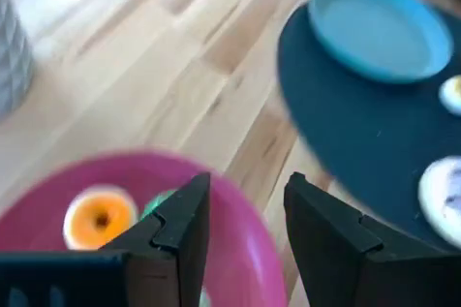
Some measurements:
- State the distance between the gripper fingertips and the orange donut.
- 15.5 cm
